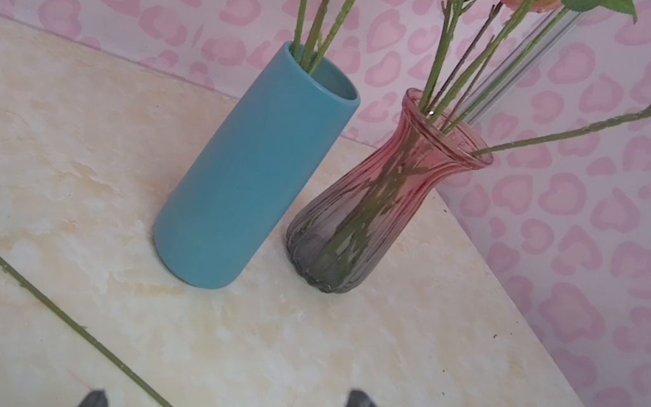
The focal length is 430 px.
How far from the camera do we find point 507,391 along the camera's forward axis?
638 millimetres

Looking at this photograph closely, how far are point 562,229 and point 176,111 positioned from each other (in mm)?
688

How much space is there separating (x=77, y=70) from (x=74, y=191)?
0.192m

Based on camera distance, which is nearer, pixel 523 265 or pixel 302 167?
pixel 302 167

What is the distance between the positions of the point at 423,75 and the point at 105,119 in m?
0.622

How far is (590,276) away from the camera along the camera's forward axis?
0.826 metres

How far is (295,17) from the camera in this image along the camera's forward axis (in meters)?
0.667

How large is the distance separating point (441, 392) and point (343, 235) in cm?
21.1

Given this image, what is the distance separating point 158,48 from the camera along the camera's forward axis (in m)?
0.599

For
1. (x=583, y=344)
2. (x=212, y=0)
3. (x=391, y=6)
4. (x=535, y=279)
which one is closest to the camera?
(x=212, y=0)

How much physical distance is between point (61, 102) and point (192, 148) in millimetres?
165

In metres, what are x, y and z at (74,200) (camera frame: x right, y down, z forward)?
(-0.236, -0.002, 0.360)

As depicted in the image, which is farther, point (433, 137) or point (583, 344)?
point (583, 344)

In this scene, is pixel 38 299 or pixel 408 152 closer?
pixel 38 299

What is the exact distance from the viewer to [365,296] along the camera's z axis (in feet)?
1.866

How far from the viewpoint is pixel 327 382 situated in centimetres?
43.7

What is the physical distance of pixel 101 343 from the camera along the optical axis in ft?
1.001

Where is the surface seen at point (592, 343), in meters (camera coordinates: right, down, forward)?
(0.402, 0.201, 0.812)

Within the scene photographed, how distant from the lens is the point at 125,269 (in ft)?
1.165

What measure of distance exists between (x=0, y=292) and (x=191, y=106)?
1.206 ft

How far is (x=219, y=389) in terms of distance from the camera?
1.157ft

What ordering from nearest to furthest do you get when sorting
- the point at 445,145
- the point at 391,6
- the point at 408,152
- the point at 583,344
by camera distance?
1. the point at 445,145
2. the point at 408,152
3. the point at 391,6
4. the point at 583,344

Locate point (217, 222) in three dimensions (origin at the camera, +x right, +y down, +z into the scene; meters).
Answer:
(-0.092, 0.015, 0.348)
